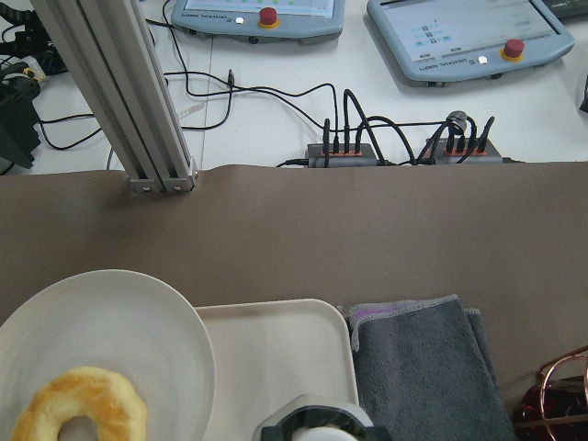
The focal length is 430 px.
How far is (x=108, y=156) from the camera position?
0.627 metres

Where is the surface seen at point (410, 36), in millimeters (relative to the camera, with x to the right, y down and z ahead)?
(194, -314, 718)

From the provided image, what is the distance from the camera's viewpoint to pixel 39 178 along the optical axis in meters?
0.477

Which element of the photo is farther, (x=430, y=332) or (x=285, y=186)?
(x=285, y=186)

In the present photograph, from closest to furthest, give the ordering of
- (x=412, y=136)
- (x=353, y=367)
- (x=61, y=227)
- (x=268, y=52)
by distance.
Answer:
1. (x=353, y=367)
2. (x=61, y=227)
3. (x=412, y=136)
4. (x=268, y=52)

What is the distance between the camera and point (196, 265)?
427mm

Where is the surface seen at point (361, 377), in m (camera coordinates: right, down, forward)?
(0.058, 0.133, 0.368)

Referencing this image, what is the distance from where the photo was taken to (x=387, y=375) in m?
0.365

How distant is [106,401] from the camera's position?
33.2cm

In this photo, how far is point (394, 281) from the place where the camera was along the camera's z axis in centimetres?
42.1

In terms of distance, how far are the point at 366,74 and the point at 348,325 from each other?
0.471m

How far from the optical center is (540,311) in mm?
408

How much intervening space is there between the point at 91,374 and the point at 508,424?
339mm

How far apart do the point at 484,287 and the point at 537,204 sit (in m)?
0.124

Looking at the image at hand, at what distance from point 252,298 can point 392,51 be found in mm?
505

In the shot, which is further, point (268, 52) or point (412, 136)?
point (268, 52)

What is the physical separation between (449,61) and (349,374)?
0.540m

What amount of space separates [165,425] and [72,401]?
0.076m

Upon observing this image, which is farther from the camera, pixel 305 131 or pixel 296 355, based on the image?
pixel 305 131

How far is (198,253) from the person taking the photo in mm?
434

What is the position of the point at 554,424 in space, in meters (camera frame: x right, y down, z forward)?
(0.183, 0.142, 0.298)

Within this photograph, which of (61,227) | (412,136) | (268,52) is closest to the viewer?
(61,227)

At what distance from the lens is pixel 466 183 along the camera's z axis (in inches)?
18.84
